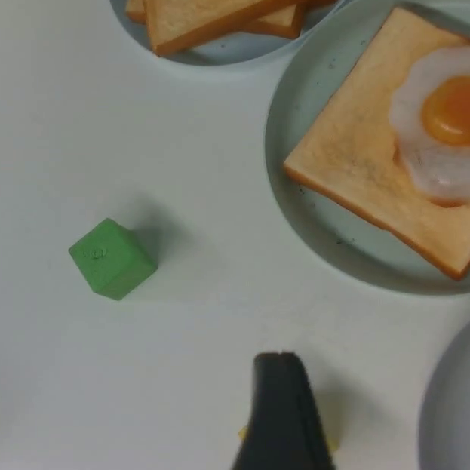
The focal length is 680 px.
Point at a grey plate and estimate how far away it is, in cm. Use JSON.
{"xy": [241, 47], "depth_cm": 44.7}
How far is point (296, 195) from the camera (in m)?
0.409
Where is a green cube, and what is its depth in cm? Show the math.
Pixel: (113, 262)
Edges: (89, 232), (134, 288)
Size in pixels = sqrt((134 - 89)^2 + (288 - 232)^2) = 72 px
Actual size: about 4.6 cm
Depth = focal length * actual size / size in pixels = 680 * 4.6 / 72 = 43.4 cm
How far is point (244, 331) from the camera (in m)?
0.408
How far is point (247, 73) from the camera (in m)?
0.449
